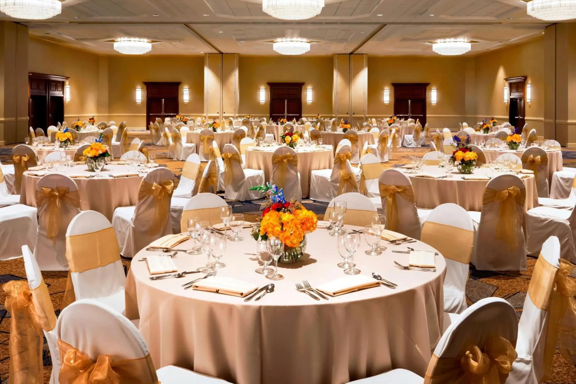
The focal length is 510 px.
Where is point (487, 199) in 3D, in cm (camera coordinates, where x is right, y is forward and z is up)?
(180, 461, -7)

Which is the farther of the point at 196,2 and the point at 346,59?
the point at 346,59

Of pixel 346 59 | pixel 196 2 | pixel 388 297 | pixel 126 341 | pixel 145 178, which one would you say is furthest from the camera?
pixel 346 59

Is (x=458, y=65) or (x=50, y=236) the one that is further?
(x=458, y=65)

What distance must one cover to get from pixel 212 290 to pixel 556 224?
13.6 ft

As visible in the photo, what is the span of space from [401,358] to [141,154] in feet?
16.2

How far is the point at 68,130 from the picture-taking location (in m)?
10.2

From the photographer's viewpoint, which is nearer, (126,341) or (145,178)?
(126,341)

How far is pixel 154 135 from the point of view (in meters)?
18.3

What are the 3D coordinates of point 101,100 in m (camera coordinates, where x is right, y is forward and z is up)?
(-8.59, 23.51, 4.20)

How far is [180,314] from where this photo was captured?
207 centimetres

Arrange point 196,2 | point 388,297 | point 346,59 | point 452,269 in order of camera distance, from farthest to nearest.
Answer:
point 346,59
point 196,2
point 452,269
point 388,297

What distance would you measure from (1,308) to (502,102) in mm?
21022

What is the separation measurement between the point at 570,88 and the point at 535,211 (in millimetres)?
11960

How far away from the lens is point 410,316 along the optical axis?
2124 mm

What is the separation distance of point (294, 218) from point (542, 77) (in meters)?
18.2

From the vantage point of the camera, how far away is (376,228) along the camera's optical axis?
2612 millimetres

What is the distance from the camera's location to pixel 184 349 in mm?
2106

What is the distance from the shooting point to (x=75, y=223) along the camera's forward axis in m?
2.77

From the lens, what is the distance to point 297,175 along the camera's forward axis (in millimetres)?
7806

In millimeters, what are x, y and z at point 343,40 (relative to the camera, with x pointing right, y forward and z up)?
(1953, 17946, 5328)

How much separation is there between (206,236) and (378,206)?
3.53 meters

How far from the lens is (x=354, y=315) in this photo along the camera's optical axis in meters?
2.00
